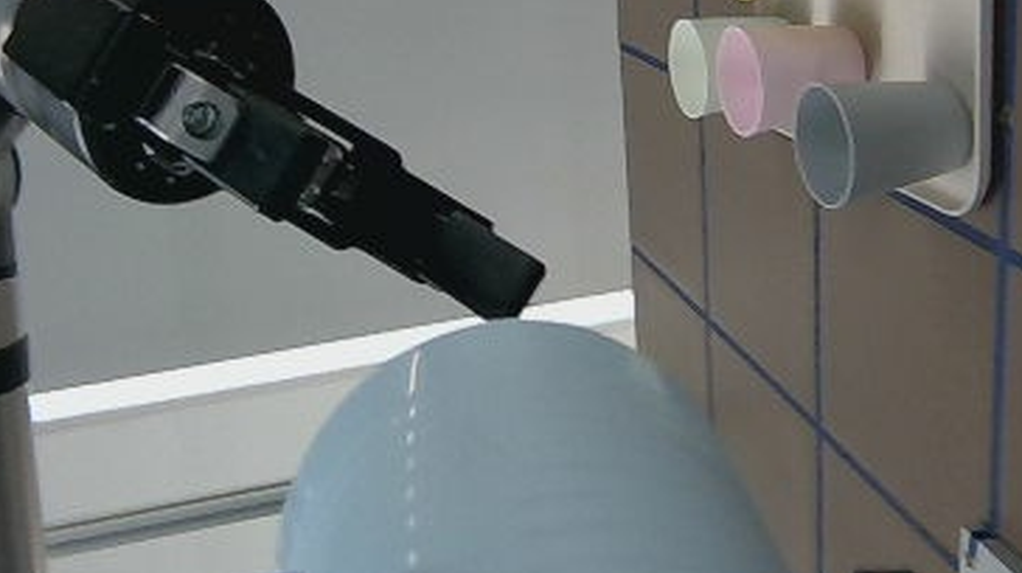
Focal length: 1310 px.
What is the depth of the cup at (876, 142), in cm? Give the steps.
Physical span: about 10.5 cm
Opposite edges: (795, 147), (972, 138)
Span in pixels = sqrt((972 - 795)^2 + (147 - 138)^2) = 177 px
Depth = focal length * physical span / span in pixels = 1310 * 10.5 / 177 = 77.7 cm
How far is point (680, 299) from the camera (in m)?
1.365
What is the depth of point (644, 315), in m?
1.503
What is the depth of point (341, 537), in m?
0.162
